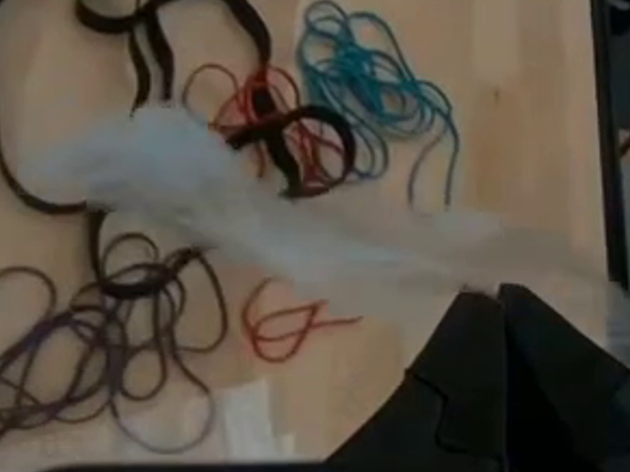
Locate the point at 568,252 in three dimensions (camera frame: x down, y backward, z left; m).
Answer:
(0.012, -0.461, -0.174)

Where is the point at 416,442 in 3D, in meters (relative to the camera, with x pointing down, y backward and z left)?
(0.018, -0.061, -0.009)

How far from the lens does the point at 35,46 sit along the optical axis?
37.1 cm

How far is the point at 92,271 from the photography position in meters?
0.353

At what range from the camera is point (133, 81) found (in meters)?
0.384

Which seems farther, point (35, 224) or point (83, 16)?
point (83, 16)

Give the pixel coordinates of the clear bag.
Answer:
(561, 289)

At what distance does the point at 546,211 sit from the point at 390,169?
4.76 inches

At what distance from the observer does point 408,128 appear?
0.438 metres

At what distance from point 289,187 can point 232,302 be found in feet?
0.234

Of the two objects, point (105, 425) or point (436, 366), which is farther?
point (105, 425)

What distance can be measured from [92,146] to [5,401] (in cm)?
12.3

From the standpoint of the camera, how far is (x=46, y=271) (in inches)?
13.63

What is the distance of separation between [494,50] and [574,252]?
155mm

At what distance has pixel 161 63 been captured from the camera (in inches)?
15.20

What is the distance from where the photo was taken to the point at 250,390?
364 mm

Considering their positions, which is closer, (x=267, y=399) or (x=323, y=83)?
(x=267, y=399)

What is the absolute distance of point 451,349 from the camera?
8.0 centimetres
